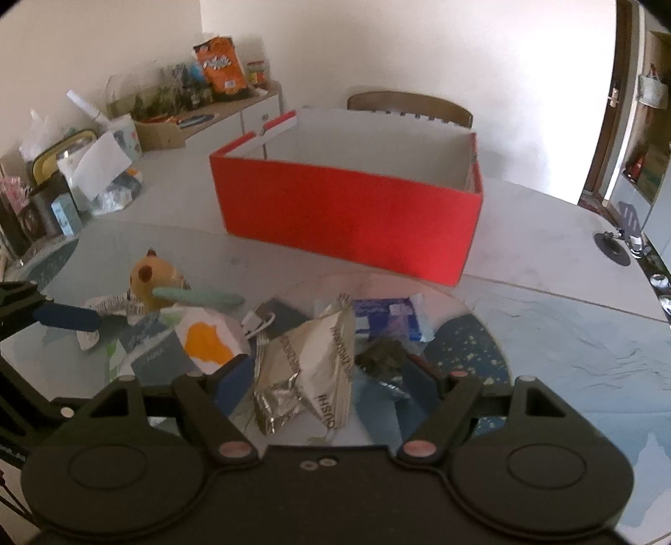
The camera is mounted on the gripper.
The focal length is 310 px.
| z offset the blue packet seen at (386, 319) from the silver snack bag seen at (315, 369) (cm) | 6.7 |
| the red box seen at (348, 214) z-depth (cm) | 28.6 |
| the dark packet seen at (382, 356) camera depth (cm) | 21.8 |
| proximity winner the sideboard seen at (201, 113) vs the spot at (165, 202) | spot at (165, 202) |
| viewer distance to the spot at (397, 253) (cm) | 29.9 |
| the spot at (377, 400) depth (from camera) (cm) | 22.1 |
